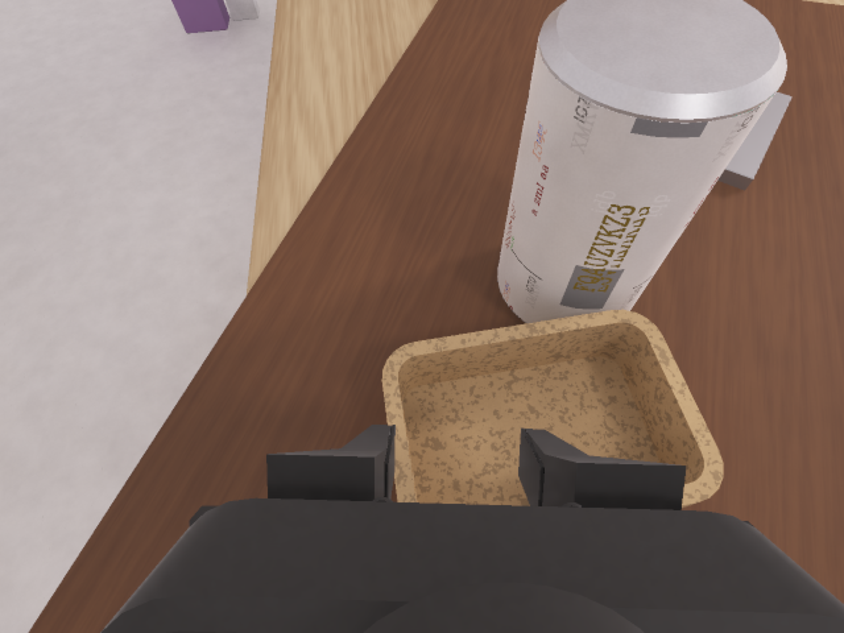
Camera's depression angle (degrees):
59 deg
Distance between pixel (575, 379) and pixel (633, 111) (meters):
0.115 m
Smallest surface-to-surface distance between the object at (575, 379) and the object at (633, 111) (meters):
0.004 m
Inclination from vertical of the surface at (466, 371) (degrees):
1 deg
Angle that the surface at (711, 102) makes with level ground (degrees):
45 deg
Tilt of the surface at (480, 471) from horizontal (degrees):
0 deg
